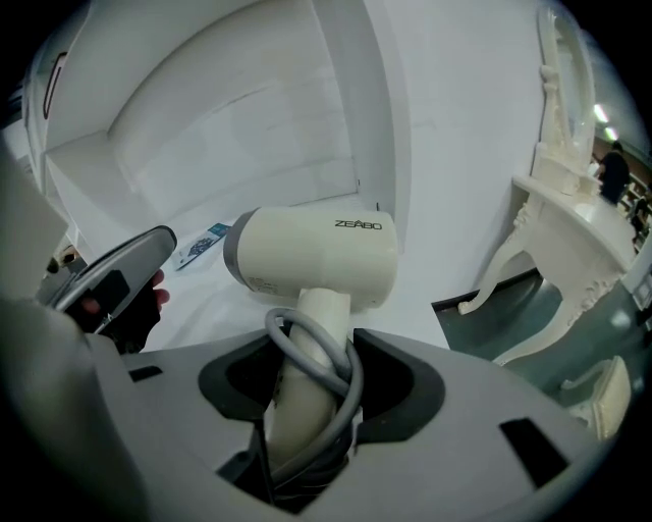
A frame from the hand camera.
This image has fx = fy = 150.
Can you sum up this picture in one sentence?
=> A gripper's wide-angle camera shows a cream hair dryer with its cord wrapped around the handle, in front of a white surface, with an ornate white table and mirror off to the right.
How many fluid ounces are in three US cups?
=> 24 fluid ounces
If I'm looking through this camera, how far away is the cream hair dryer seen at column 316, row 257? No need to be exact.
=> 96 millimetres
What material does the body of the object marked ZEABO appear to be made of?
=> It appears to be made of plastic.
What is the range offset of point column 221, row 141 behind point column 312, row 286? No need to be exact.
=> 160 millimetres
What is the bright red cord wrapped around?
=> The cord is grey, and it's wrapped around the handle.
